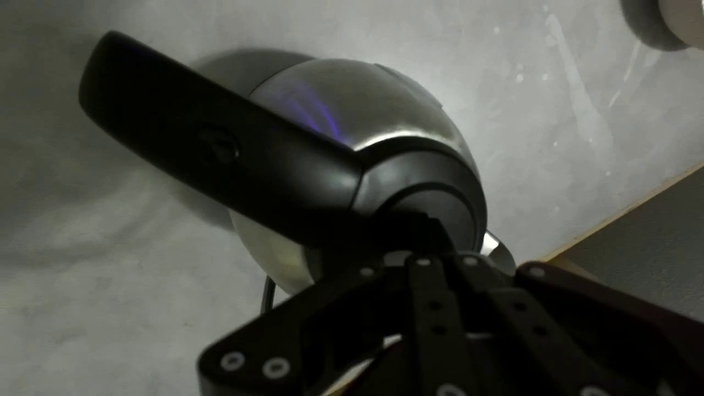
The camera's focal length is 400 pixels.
> Find the lid. Give the pixel, then the depth in millimeters.
(448, 205), 163 millimetres
> depth of the point at (599, 204)
474 millimetres
